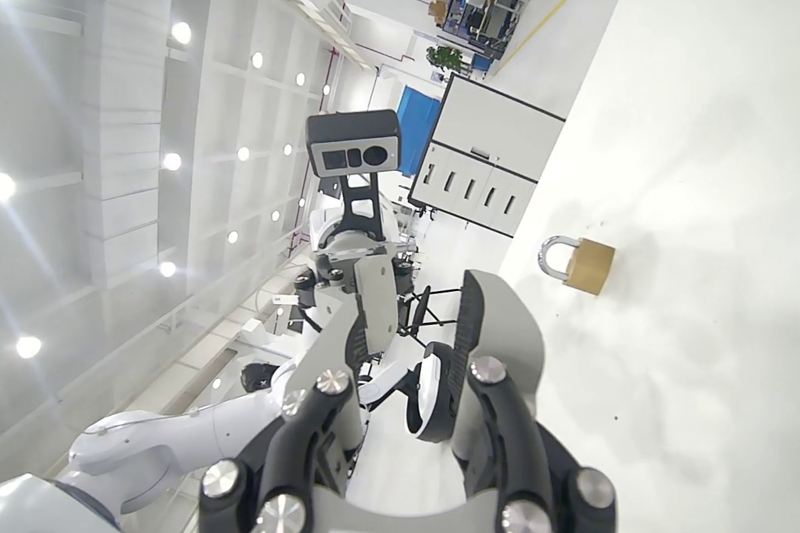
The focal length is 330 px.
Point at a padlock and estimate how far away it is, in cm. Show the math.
Location: (588, 267)
Edges: (566, 284), (581, 238)
Apparent size = sqrt((581 - 566)^2 + (284 - 238)^2) = 48 px
True size: about 4.1 cm
Distance from the camera = focal length * true size / apparent size = 330 * 4.1 / 48 = 28.2 cm
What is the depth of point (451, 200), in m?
1.950
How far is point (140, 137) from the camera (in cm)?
326.2
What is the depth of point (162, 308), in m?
4.468
